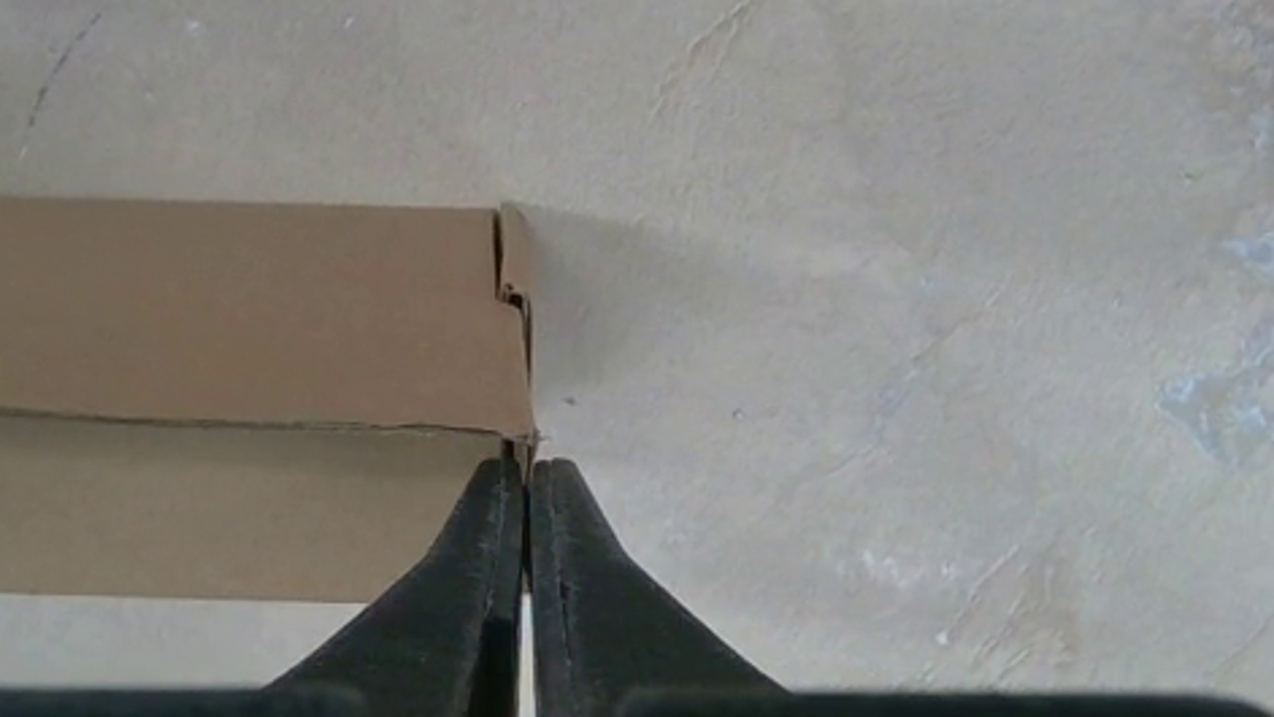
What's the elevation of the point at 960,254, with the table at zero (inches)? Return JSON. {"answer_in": 0.0}
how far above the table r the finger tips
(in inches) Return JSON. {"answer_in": 4.8}
